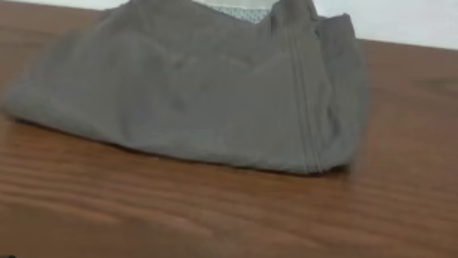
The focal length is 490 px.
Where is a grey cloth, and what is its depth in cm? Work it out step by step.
Location: (186, 83)
Endpoints: (44, 50), (365, 85)
Apparent size = √((365 − 44)² + (85 − 50)²) = 323 px
Real size ≈ 29.7 cm
Distance from the camera = focal length × real size / apparent size = 490 × 29.7 / 323 = 45.1 cm
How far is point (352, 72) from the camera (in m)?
0.486
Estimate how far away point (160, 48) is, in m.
0.482
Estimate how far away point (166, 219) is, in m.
0.324
